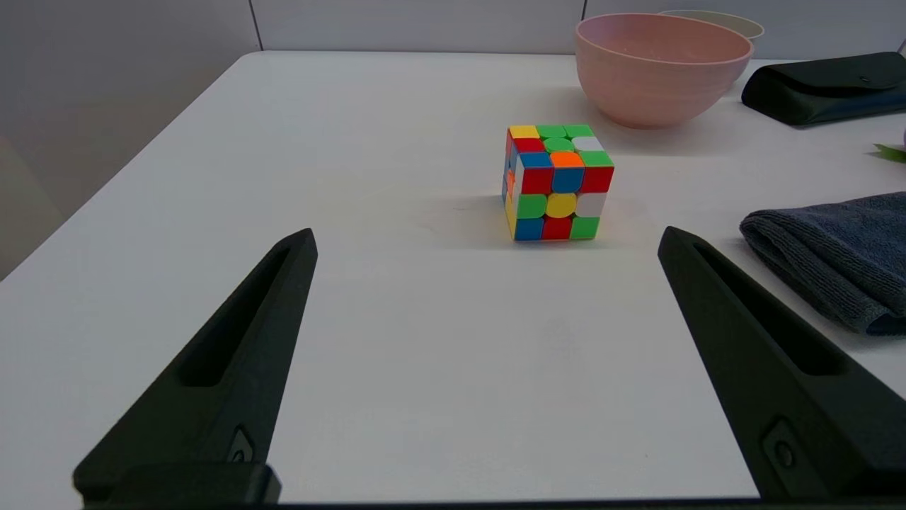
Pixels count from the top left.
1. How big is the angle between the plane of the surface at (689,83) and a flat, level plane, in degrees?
76
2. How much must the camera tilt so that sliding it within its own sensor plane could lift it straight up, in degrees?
41
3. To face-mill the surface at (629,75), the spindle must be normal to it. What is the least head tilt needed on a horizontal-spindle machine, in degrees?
13
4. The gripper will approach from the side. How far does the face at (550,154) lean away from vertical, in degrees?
90
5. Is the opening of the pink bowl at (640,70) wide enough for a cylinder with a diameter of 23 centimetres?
nope
